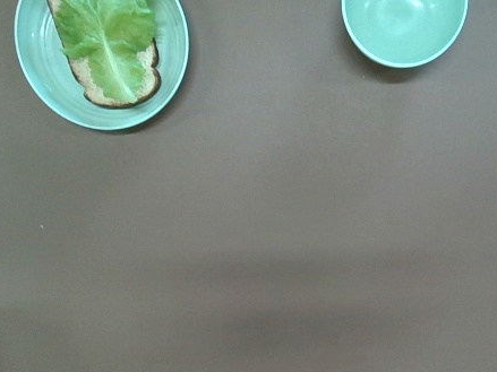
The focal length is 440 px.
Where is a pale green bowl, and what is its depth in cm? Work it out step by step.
Pixel: (403, 9)
Edge pixels: (342, 16), (465, 16)
Size in pixels = 465 - 342 = 123 px
Actual size ≈ 13.0 cm
Depth = focal length * actual size / size in pixels = 440 * 13.0 / 123 = 46.5 cm
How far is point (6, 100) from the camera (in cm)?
53.2
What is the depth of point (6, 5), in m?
0.51
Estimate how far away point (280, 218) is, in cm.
55.3
